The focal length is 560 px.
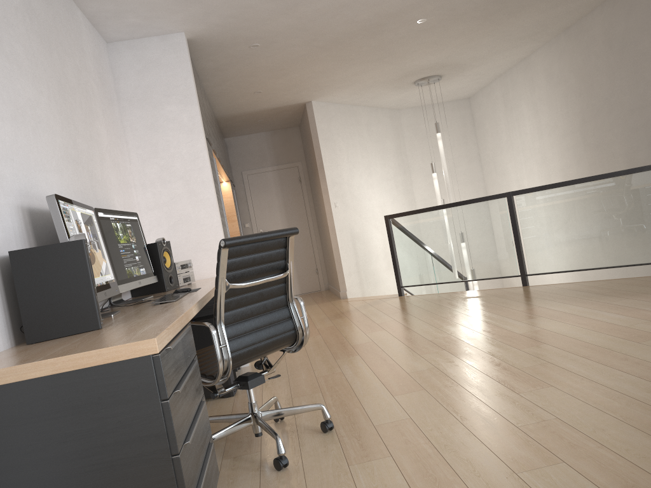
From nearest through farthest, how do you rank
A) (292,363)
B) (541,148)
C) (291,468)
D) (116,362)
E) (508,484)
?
1. (116,362)
2. (508,484)
3. (291,468)
4. (292,363)
5. (541,148)

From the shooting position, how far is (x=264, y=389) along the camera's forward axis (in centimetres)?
370

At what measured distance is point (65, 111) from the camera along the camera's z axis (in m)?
3.05

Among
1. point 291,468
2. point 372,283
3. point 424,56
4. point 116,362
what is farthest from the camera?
point 372,283

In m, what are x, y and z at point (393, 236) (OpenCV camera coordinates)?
(0.84, -0.10, 6.92)

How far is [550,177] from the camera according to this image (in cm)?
732

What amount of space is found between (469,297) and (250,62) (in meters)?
3.24

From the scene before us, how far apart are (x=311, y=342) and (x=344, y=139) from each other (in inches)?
152

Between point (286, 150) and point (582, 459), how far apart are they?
7651 millimetres

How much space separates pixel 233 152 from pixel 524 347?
6.47m

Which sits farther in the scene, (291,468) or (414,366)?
(414,366)

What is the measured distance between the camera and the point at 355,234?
792 centimetres

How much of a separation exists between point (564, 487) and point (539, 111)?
6.35 m

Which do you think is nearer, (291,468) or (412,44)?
(291,468)

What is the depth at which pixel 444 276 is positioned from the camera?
649cm

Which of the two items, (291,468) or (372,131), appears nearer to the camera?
(291,468)

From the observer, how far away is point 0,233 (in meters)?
2.03

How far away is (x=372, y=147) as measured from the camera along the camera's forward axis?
337 inches

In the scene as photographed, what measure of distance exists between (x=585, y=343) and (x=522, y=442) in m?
1.44

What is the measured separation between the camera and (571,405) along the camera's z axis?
246 cm

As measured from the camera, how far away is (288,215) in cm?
912

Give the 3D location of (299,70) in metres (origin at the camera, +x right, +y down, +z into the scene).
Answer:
(-0.28, -1.87, 6.05)

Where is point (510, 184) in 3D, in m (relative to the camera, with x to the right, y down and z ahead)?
(2.79, -0.90, 8.50)
